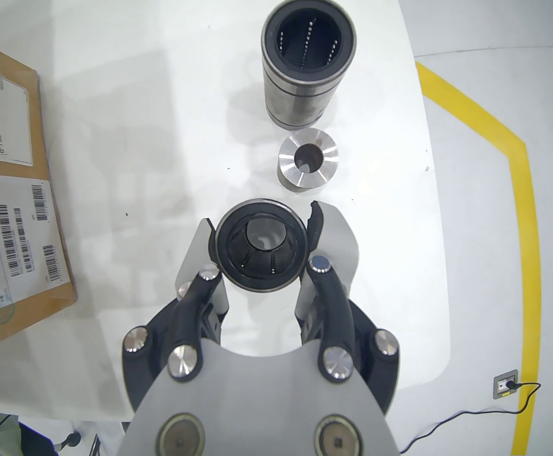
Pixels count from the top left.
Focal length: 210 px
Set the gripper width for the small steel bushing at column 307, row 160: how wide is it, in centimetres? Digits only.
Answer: 3.8
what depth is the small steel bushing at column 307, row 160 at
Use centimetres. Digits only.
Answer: 13.5
